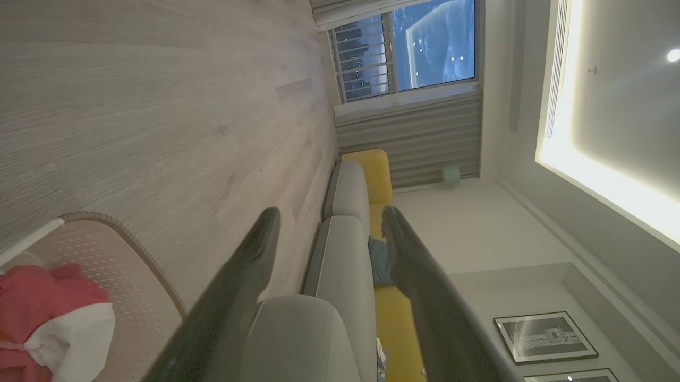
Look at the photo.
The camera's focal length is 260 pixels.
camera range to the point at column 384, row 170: 322.3cm.
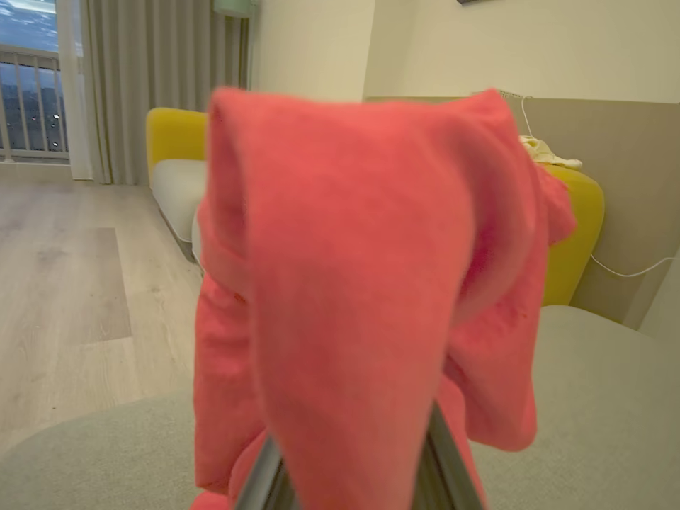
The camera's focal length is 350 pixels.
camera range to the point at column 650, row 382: 51.4cm.
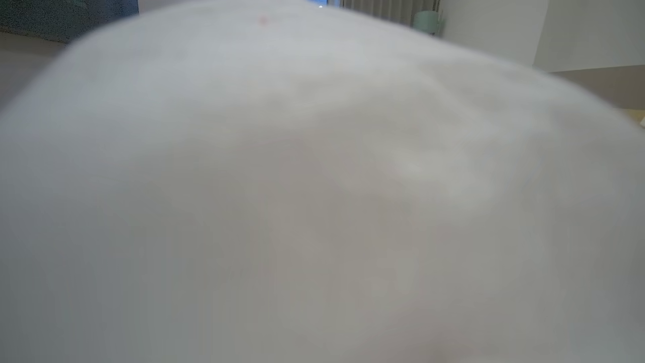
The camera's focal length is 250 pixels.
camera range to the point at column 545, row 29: 169.0cm.
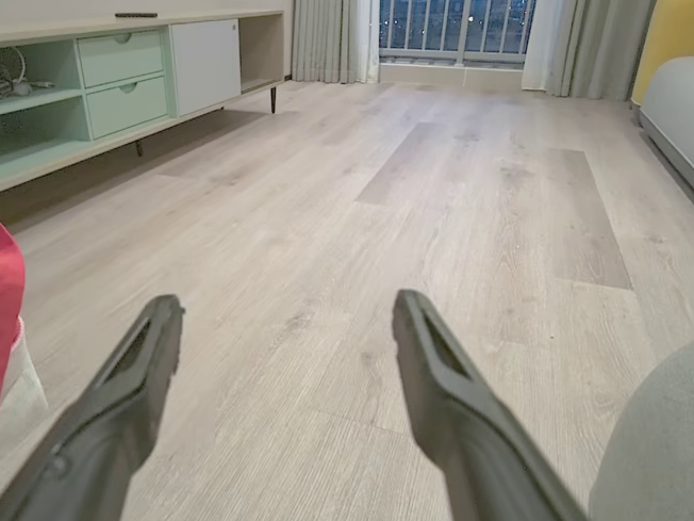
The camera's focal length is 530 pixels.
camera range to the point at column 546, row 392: 93.6cm.
